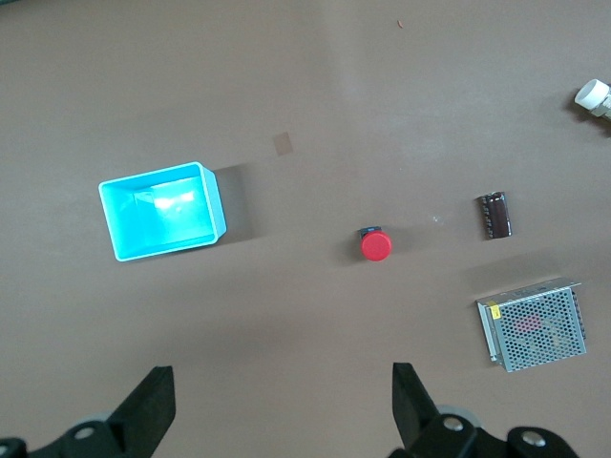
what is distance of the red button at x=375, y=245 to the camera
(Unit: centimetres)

47.1 cm

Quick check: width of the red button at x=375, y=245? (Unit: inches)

1.6 in

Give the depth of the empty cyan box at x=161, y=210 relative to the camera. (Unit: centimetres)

55.8 cm

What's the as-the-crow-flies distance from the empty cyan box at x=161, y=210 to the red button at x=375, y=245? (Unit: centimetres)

32.3 cm

